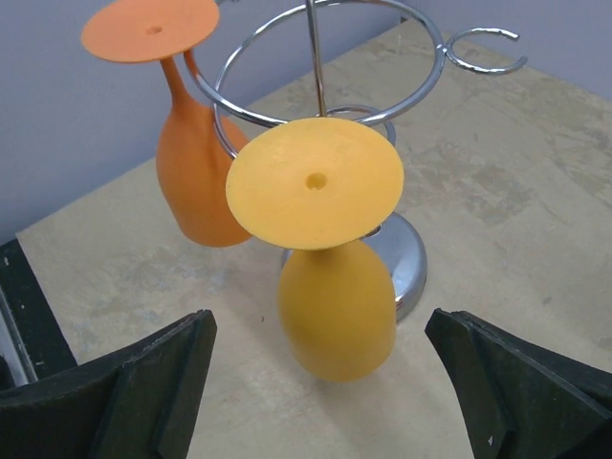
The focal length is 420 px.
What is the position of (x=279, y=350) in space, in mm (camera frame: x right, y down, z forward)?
(-24, 112, 384)

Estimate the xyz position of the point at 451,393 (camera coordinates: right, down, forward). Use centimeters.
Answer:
(12.3, 13.8, 33.8)

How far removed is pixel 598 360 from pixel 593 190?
0.681 feet

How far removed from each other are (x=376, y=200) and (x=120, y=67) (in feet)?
1.548

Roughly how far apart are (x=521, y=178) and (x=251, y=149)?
15.69 inches

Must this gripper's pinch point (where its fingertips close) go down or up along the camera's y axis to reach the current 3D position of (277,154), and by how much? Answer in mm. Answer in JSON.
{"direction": "up", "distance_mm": 61}

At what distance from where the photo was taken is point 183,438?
0.116 m

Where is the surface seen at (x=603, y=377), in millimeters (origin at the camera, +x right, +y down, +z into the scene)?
(58, 29, 75)

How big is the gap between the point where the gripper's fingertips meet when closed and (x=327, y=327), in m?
0.092

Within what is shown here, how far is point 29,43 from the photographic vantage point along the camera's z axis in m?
0.453

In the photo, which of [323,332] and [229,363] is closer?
[323,332]

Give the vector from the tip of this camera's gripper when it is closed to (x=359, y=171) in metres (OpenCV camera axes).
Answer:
(0.014, -0.053, 0.028)

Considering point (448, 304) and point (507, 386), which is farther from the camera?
point (448, 304)

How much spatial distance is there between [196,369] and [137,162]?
0.528m

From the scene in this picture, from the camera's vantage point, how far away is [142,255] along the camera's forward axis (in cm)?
47.6

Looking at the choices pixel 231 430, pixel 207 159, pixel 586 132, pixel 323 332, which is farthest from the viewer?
pixel 586 132

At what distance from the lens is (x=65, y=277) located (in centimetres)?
47.1

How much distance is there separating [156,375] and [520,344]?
0.089 metres

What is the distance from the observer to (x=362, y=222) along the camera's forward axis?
160 millimetres

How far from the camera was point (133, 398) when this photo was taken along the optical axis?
0.289ft

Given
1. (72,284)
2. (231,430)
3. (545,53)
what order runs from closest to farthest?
(231,430) → (72,284) → (545,53)

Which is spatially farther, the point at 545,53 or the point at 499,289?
the point at 545,53

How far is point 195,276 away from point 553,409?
410 mm

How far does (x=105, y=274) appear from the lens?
46.6cm

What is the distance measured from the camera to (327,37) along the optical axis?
26.85 inches

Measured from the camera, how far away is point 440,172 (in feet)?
1.620

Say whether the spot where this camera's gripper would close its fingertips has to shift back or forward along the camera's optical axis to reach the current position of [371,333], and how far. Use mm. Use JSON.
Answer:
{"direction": "forward", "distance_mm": 98}
